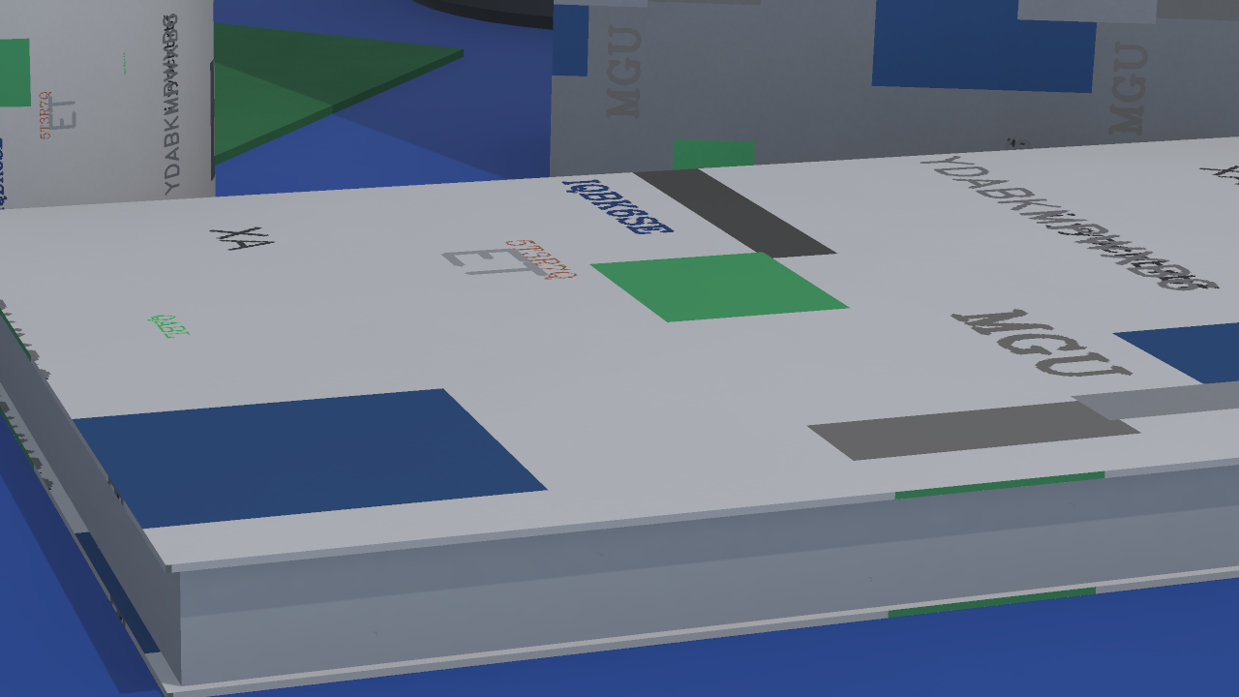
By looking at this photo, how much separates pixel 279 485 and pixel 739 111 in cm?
23.1

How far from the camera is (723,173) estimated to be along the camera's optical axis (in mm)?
548

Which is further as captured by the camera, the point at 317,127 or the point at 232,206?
the point at 317,127

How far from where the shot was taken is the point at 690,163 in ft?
1.961

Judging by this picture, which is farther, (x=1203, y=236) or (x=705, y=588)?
(x=1203, y=236)

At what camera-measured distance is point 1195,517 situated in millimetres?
406

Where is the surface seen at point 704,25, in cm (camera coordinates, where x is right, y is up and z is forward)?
(1.6, 6.2, 59.0)

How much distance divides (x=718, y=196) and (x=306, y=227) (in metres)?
0.074

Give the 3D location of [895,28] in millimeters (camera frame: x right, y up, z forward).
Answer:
(53, 61, 589)

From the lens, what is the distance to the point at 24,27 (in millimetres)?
505

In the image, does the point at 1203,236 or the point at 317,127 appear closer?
the point at 1203,236

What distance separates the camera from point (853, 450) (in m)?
0.402

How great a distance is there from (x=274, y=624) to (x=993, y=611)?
94 mm

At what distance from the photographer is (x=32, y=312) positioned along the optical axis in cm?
45.2

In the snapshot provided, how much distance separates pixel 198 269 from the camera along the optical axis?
1.565ft

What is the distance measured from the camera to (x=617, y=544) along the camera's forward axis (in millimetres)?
377

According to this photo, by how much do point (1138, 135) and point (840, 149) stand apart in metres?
0.057

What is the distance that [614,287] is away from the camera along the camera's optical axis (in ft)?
1.556

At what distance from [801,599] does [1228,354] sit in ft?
0.311

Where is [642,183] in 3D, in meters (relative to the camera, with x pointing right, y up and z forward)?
(0.004, 0.029, 0.539)

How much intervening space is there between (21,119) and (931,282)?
0.499 ft

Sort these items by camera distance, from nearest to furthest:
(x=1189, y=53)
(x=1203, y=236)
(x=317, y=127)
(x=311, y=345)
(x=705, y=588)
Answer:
(x=705, y=588)
(x=311, y=345)
(x=1203, y=236)
(x=1189, y=53)
(x=317, y=127)

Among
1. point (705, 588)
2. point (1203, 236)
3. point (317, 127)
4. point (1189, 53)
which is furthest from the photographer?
point (317, 127)
